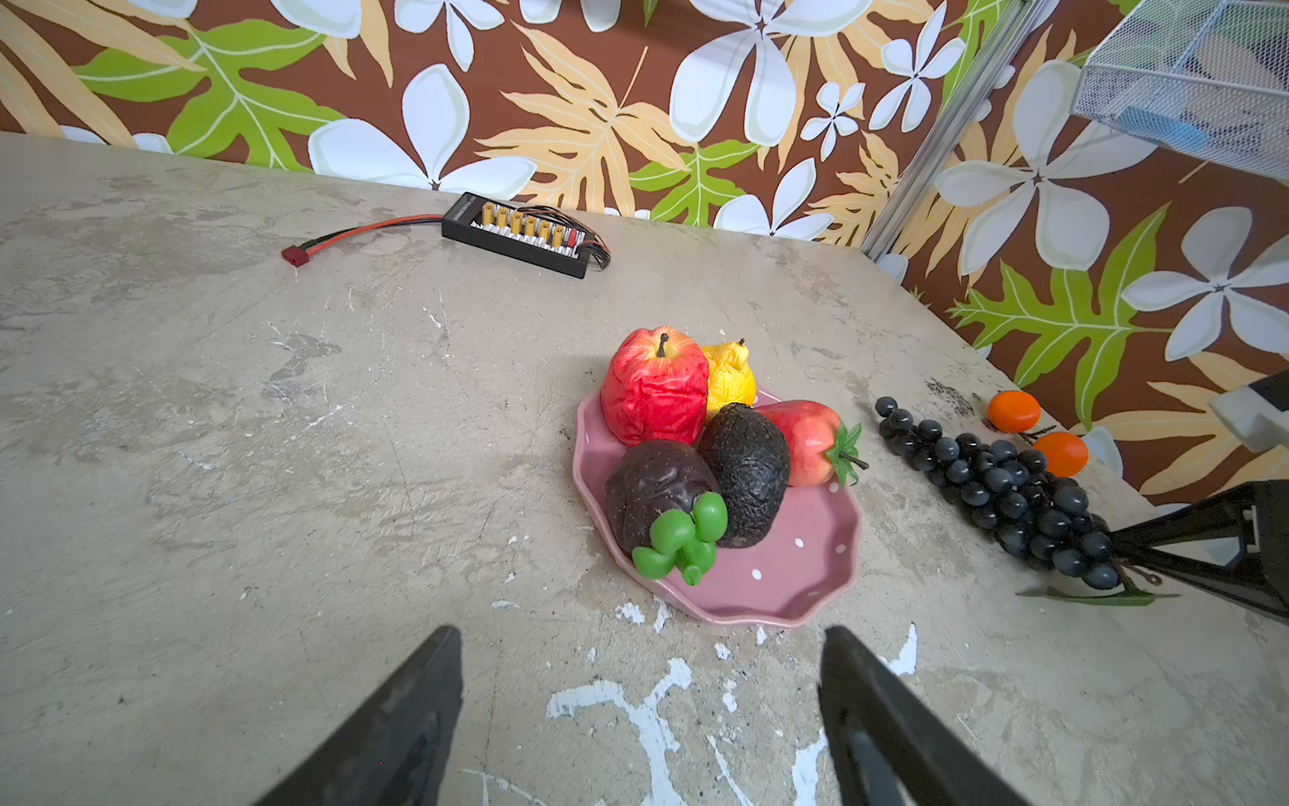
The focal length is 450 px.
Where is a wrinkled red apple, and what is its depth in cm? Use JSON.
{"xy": [655, 384], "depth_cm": 25.9}
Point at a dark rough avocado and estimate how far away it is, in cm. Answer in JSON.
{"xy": [745, 455], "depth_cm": 25.3}
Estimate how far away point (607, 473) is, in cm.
28.2
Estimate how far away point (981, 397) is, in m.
0.530
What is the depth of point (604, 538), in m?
0.249
